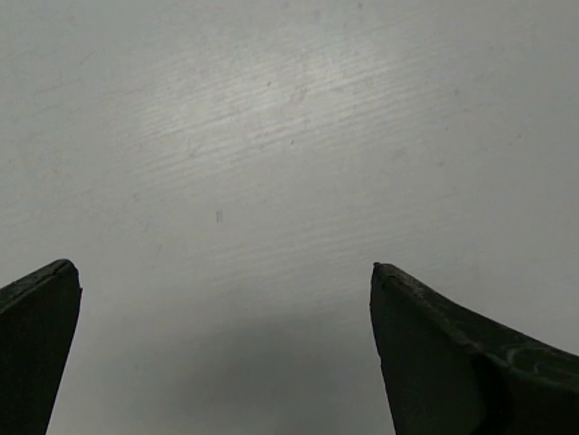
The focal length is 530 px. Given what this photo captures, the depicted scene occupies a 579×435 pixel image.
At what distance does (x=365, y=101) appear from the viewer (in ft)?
0.955

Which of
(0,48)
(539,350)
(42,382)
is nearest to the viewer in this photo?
(539,350)

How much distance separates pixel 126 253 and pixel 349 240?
126mm

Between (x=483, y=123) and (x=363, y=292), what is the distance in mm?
112

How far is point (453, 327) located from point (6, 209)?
273mm

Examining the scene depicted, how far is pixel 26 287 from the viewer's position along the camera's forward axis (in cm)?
11.4

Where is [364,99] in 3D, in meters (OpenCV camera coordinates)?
(0.040, -0.064, 0.291)

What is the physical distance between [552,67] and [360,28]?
0.105 metres

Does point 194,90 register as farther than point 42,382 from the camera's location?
Yes

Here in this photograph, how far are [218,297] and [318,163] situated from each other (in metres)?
0.093

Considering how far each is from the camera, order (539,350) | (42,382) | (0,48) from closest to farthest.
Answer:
(539,350) → (42,382) → (0,48)

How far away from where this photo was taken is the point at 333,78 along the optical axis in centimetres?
29.0

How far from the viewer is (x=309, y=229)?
0.293 m

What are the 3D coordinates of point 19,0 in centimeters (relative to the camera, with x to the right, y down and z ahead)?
(-15.4, -12.4, 28.5)

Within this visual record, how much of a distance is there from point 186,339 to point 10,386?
7.69 inches

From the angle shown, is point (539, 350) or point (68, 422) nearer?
point (539, 350)

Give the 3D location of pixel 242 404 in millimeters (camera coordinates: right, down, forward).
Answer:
(-27, 106, 296)

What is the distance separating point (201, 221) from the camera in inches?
11.49

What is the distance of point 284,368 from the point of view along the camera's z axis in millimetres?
296

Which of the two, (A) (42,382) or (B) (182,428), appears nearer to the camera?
(A) (42,382)

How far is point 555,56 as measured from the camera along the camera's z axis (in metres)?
0.292

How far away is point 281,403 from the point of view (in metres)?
0.296

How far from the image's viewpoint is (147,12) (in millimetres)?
287
